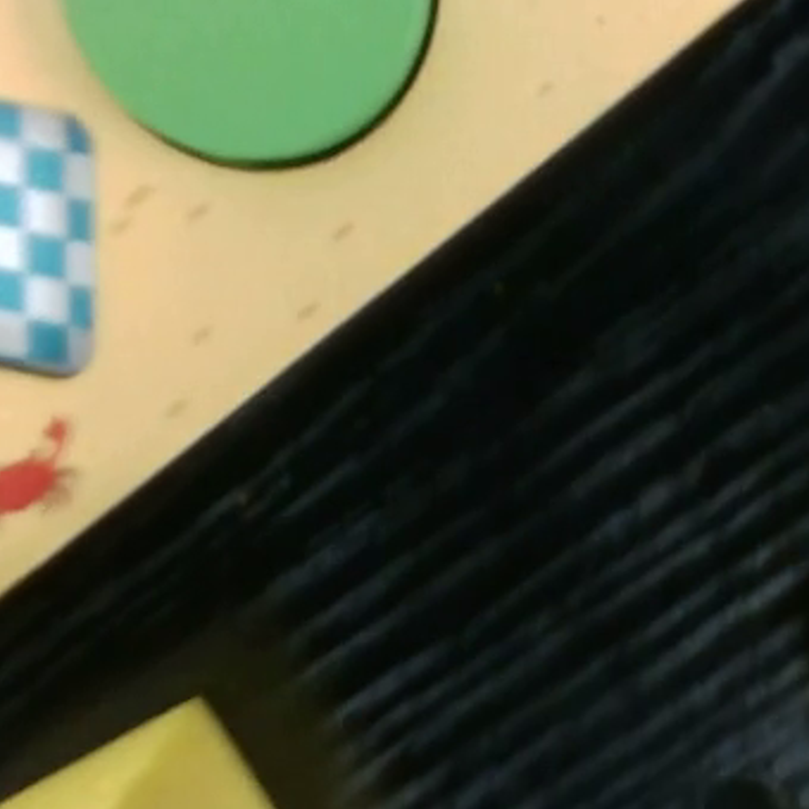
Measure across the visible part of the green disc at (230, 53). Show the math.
Physical span ~ 3.3 cm
Opposite edges: (84, 53), (424, 53)
Span in the image = 424 - 84 = 340 px
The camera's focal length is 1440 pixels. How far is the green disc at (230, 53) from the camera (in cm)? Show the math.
Distance = focal length * physical span / span in the image = 1440 * 3.3 / 340 = 14.0 cm
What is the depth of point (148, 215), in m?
0.153
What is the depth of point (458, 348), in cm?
15.4
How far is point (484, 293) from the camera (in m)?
0.153
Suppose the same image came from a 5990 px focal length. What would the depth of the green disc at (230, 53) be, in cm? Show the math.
Distance = focal length * physical span / span in the image = 5990 * 3.3 / 340 = 58.1 cm
